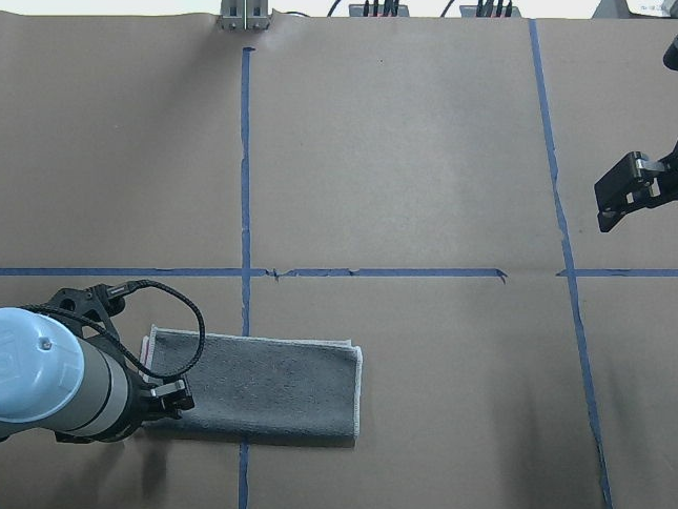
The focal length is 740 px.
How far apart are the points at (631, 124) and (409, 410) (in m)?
0.513
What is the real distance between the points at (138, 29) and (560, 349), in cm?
71.0
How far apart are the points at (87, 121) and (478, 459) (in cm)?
65.6
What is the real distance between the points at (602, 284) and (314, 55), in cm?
49.3
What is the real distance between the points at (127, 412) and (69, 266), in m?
0.328
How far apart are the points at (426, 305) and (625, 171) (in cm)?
28.4
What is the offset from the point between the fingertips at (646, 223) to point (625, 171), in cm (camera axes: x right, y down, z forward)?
-6.5, -2.9, -8.9
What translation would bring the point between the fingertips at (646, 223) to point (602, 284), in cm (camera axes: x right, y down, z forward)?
2.5, 4.6, 15.1
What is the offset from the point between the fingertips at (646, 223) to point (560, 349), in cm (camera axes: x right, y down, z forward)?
-3.8, 12.6, 11.9
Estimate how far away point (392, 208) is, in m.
0.933
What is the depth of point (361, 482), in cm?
80.8
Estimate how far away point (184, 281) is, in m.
0.892
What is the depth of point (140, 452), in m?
0.819
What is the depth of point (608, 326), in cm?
87.2
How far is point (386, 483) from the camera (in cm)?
80.8
